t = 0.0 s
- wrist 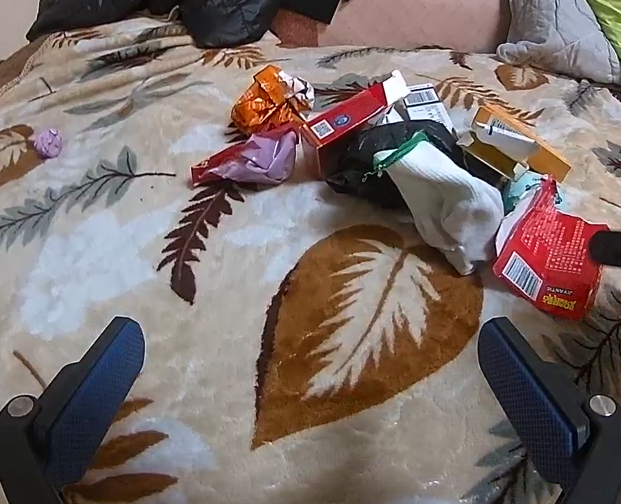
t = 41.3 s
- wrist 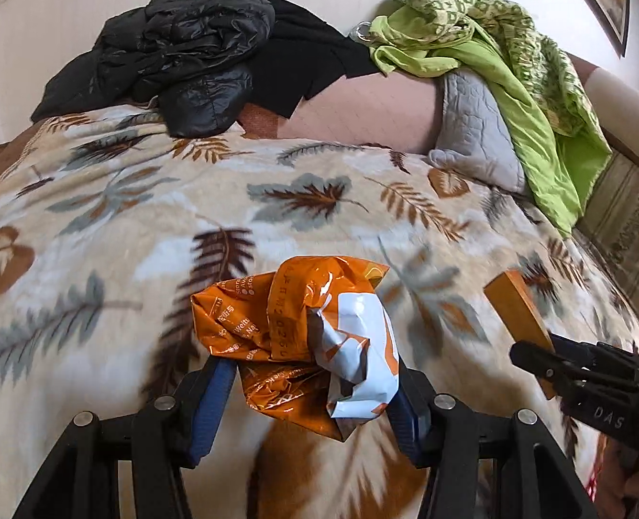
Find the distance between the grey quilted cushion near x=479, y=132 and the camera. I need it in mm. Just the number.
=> 545
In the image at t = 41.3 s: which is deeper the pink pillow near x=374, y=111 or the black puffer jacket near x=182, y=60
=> pink pillow
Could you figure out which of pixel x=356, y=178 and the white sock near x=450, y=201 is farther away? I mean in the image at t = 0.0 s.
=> pixel x=356, y=178
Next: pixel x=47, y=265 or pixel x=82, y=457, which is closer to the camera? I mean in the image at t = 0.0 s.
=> pixel x=82, y=457
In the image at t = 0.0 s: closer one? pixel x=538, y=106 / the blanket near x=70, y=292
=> blanket near x=70, y=292
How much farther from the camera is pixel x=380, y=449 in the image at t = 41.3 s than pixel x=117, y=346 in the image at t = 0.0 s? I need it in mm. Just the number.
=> 67
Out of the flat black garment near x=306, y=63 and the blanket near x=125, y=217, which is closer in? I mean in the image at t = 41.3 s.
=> blanket
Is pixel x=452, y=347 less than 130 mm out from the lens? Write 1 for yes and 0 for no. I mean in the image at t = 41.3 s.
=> 0
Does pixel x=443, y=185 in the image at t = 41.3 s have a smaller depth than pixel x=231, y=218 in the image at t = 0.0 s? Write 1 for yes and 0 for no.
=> 0
